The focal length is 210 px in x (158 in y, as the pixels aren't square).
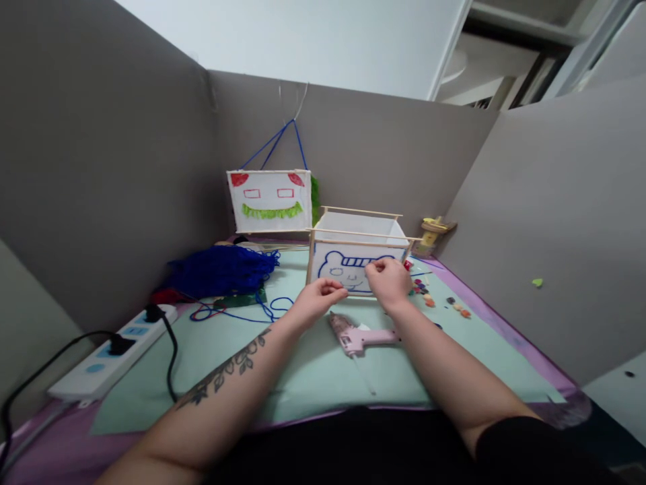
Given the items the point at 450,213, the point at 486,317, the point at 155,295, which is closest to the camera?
the point at 155,295

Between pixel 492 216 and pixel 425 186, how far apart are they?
655 mm

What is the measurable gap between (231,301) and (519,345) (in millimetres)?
611

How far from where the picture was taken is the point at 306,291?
0.373 metres

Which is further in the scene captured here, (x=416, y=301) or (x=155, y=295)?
(x=416, y=301)

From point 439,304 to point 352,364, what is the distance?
0.311 meters

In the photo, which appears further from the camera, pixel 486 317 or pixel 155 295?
pixel 486 317

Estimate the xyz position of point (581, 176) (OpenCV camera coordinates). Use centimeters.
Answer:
(55.6, -19.1, 43.0)

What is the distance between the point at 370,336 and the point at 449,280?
414 mm

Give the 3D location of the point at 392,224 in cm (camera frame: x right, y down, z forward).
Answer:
(19.9, -6.9, 59.8)

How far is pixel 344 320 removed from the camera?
0.413 m

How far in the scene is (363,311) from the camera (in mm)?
461

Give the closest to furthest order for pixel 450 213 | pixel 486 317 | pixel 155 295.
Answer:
pixel 155 295, pixel 486 317, pixel 450 213

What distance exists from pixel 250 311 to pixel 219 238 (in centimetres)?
36.3

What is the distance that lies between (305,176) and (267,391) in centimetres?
52.9

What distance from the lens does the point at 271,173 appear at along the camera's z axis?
505mm

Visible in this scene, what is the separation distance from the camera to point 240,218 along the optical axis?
0.539 metres

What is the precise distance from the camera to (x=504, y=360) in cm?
38.5

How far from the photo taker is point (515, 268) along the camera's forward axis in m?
0.512

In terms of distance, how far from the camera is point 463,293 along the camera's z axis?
584 mm

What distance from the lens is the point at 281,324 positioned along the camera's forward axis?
0.320m

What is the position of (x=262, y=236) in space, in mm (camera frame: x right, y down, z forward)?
(-215, -29, 770)
